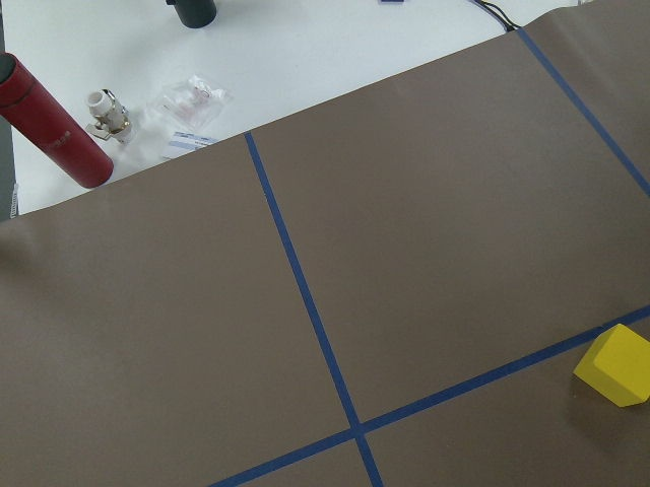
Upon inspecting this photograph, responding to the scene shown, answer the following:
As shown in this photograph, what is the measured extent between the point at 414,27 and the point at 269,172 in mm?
368

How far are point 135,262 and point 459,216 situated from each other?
361 millimetres

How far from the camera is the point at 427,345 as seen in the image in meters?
0.456

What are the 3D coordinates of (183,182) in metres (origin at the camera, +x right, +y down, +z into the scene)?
(-0.170, -0.076, 0.564)

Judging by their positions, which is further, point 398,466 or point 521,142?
point 521,142

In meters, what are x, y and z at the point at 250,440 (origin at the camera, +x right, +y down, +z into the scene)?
(-0.069, 0.182, 0.438)

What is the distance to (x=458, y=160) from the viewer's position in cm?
53.5

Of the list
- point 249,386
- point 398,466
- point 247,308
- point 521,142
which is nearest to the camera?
point 398,466

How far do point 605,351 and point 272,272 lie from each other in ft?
1.041

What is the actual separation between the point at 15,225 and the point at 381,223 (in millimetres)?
437

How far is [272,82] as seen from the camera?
0.717 meters

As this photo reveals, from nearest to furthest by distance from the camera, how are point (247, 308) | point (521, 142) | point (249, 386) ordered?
point (249, 386) → point (247, 308) → point (521, 142)

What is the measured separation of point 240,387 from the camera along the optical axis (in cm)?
46.0

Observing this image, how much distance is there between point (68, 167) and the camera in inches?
24.73

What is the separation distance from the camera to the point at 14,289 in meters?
0.531

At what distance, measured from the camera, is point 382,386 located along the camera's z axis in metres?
0.445

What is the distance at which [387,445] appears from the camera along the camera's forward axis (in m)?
0.424

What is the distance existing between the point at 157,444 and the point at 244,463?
8.6cm

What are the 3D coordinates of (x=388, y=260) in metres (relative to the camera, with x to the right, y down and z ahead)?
(0.067, 0.015, 0.496)

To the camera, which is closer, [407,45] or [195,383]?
[195,383]

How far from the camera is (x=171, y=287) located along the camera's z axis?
1.678 ft

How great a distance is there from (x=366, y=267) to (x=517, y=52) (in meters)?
0.342

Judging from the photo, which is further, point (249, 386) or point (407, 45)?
point (407, 45)
